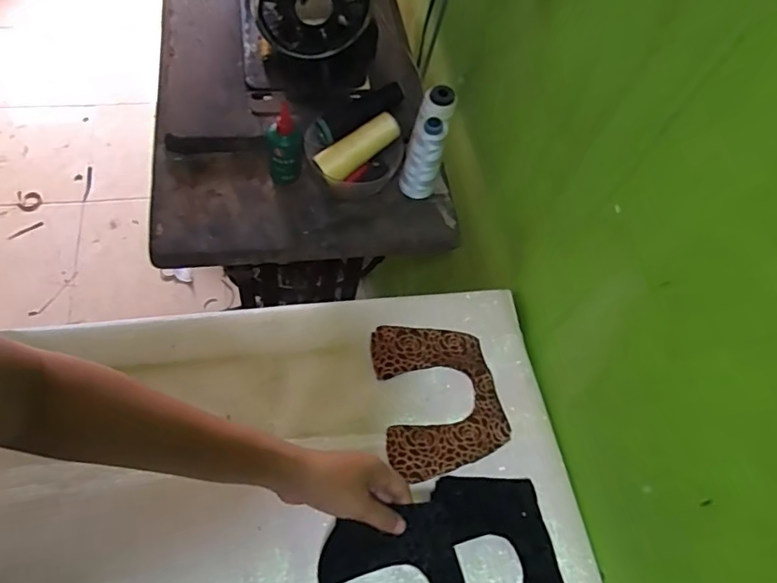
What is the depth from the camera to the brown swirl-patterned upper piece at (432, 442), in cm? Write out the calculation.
Opposite edges: (416, 327), (416, 484)
Real size parallel to the image plane ~ 16.7 cm
Apparent size = 484 - 327 = 157 px
Focal length ~ 540 px
Distance from the camera = focal length * real size / apparent size = 540 * 16.7 / 157 = 57.4 cm
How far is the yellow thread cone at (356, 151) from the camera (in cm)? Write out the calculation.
Opposite edges: (322, 172), (396, 121)
Real size parallel to the image plane ~ 11.3 cm
Apparent size = sqrt((396 - 322)**2 + (172 - 121)**2) = 90 px
Distance from the camera = focal length * real size / apparent size = 540 * 11.3 / 90 = 67.8 cm
